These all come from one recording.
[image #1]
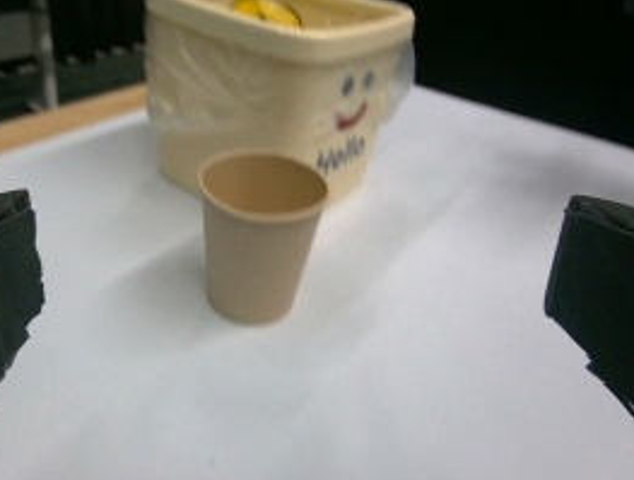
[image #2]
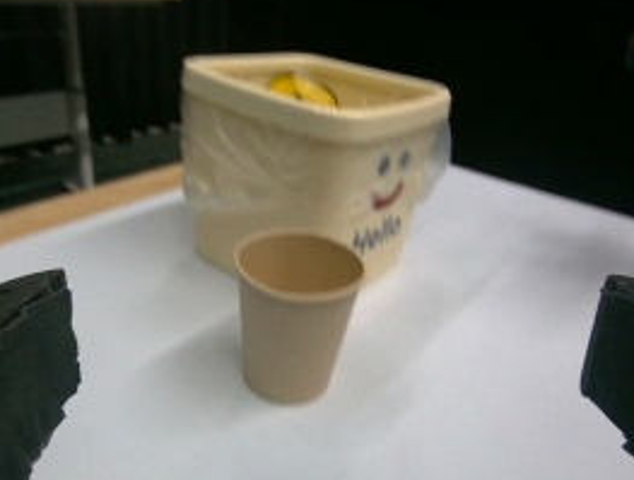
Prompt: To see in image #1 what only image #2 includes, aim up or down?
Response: Up.

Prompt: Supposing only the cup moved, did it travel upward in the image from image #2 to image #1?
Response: Yes.

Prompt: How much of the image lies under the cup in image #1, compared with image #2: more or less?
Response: More.

